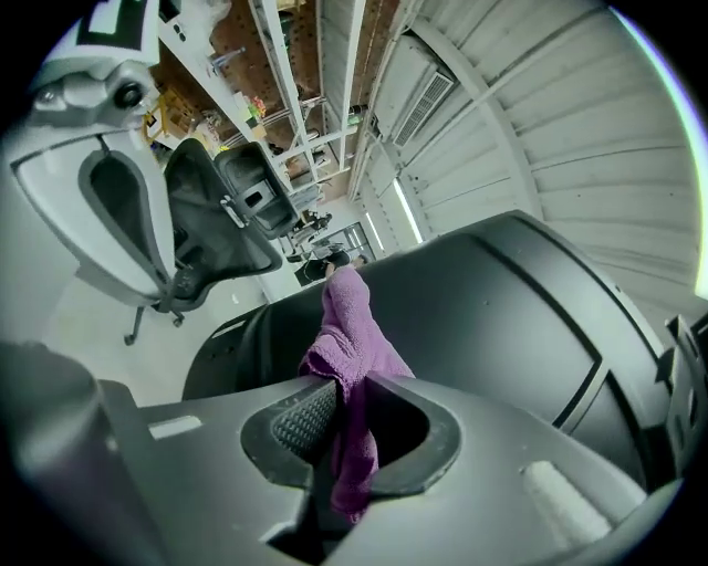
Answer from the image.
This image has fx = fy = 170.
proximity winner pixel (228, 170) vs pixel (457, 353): Pixel (457, 353).
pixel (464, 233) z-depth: 9 in.
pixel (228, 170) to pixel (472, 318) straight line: 26 in.
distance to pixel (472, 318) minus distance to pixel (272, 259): -17 in.
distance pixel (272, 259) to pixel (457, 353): 24 in.
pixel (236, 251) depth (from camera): 20 in.
